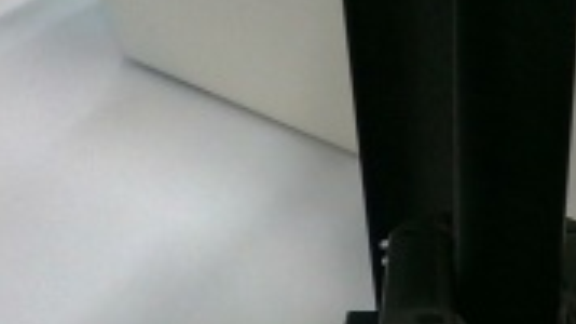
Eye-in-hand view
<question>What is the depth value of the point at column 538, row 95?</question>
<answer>Looks like 6.6 centimeters.</answer>
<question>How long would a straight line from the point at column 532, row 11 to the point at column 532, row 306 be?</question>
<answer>Roughly 3.2 centimeters in a straight line.</answer>
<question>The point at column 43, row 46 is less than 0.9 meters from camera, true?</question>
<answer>Yes.</answer>
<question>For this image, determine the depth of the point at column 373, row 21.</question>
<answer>The depth is 11.0 centimeters.</answer>
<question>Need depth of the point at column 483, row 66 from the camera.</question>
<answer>The point at column 483, row 66 sits about 6.7 centimeters away.</answer>
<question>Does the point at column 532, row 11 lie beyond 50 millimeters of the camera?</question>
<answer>Yes.</answer>
